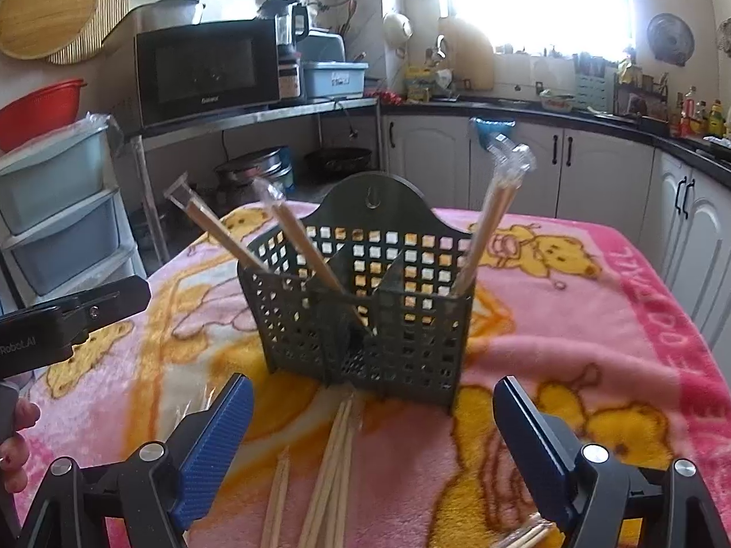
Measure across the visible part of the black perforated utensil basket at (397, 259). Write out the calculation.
Real size ≈ 17.5 cm
Opposite edges: (338, 382), (377, 173)
Size in pixels = √((377 - 338)² + (382 - 173)²) = 213 px
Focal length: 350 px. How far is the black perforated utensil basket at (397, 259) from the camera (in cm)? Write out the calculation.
Distance from the camera = focal length · real size / size in pixels = 350 · 17.5 / 213 = 28.8 cm
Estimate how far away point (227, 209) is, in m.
1.093
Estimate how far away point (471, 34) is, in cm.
156.2
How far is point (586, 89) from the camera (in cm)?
140.3
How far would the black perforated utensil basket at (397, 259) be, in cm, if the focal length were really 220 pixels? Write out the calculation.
Distance from the camera = focal length · real size / size in pixels = 220 · 17.5 / 213 = 18.1 cm
